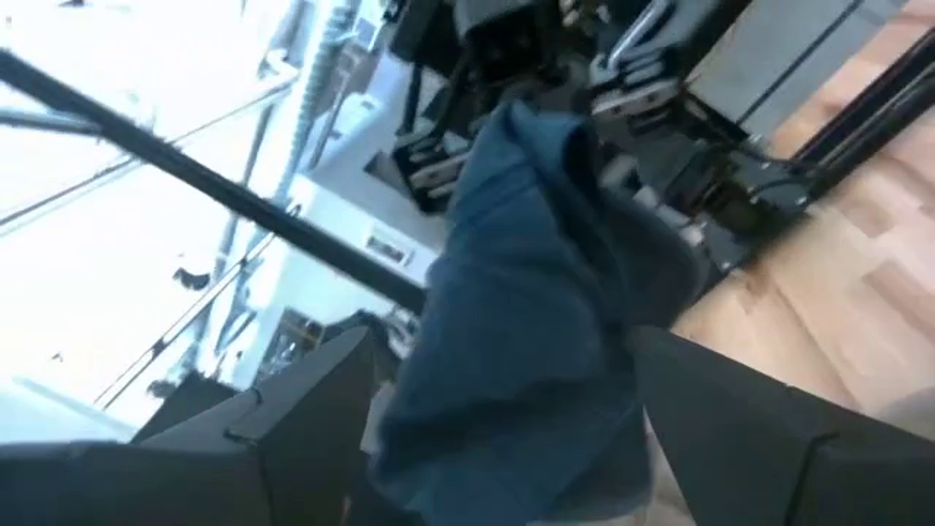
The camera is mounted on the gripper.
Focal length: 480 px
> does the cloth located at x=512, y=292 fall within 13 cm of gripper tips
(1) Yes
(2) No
(1)
